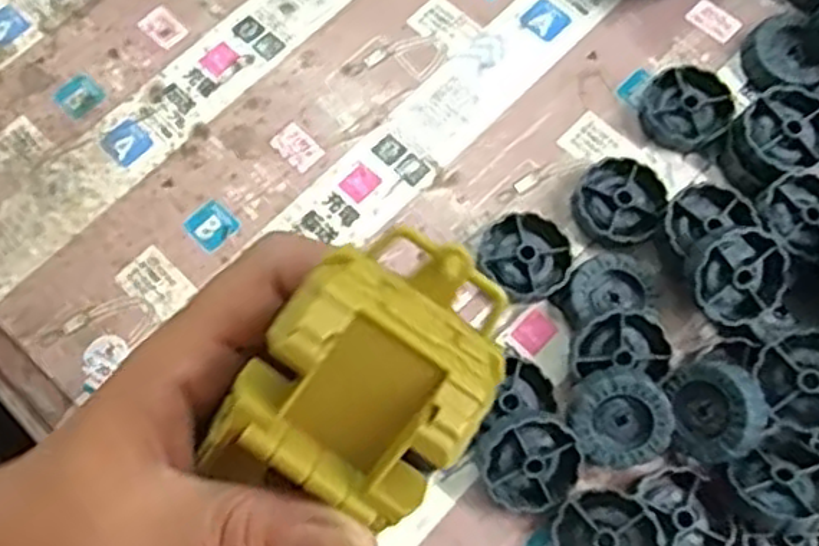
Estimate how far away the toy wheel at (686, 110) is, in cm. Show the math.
Opposite edges: (636, 109), (735, 109)
Real size: about 4.6 cm
Apparent size = 735 - 636 = 99 px
Focal length: about 850 px
Depth = focal length * real size / apparent size = 850 * 4.6 / 99 = 39.5 cm
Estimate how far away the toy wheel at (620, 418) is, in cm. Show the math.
Opposite edges: (566, 418), (674, 419)
Real size: about 4.4 cm
Apparent size = sqrt((674 - 566)^2 + (419 - 418)^2) = 108 px
Depth = focal length * real size / apparent size = 850 * 4.4 / 108 = 34.6 cm
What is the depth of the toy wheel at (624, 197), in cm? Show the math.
Opposite edges: (569, 203), (667, 203)
Real size: about 4.3 cm
Apparent size = 667 - 569 = 98 px
Depth = focal length * real size / apparent size = 850 * 4.3 / 98 = 37.3 cm
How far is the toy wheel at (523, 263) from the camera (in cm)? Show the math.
Opposite edges: (488, 227), (554, 292)
Real size: about 4.0 cm
Apparent size = sqrt((554 - 488)^2 + (292 - 227)^2) = 93 px
Depth = focal length * real size / apparent size = 850 * 4.0 / 93 = 36.6 cm
